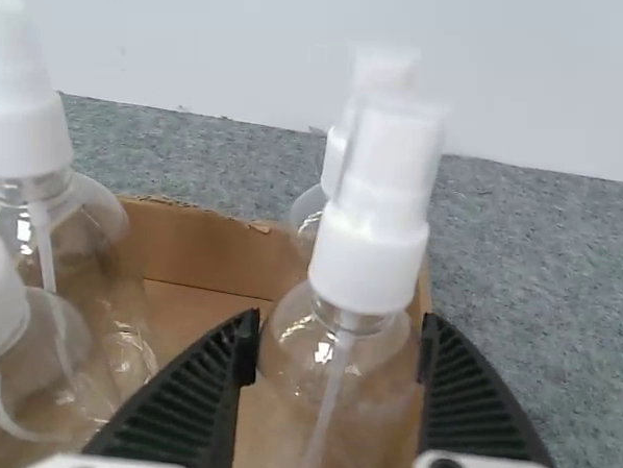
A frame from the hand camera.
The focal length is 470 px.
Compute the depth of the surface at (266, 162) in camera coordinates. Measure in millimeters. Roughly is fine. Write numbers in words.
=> Three hundred twenty-seven millimetres
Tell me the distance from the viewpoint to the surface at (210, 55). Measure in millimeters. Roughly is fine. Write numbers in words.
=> Three hundred ten millimetres
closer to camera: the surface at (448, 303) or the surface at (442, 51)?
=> The surface at (448, 303)
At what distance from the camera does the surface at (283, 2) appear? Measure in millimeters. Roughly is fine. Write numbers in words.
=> Two hundred eighty-two millimetres
